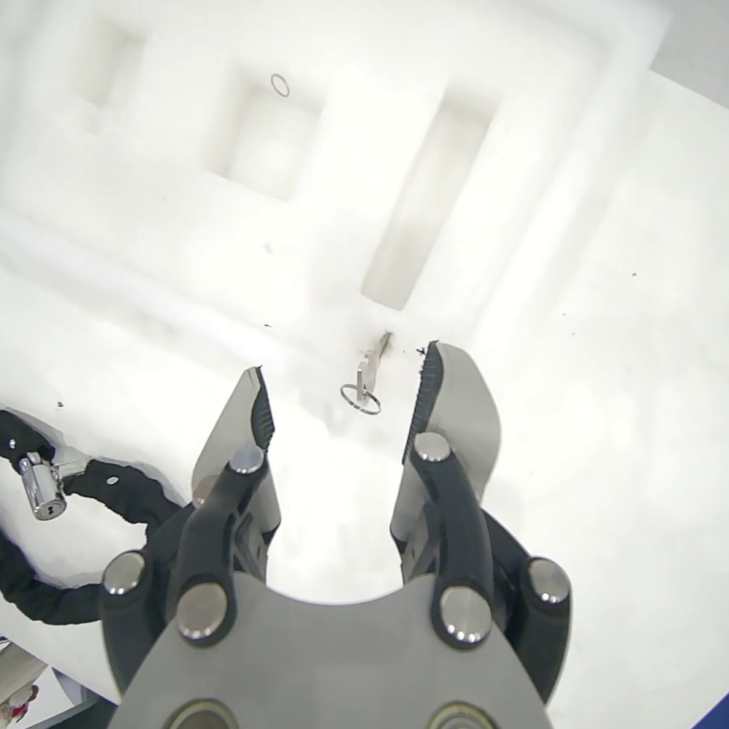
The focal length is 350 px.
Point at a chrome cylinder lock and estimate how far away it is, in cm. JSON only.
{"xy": [40, 477], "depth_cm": 22.5}
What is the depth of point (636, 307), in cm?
18.1
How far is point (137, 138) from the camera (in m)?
0.171
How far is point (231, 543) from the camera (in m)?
0.070
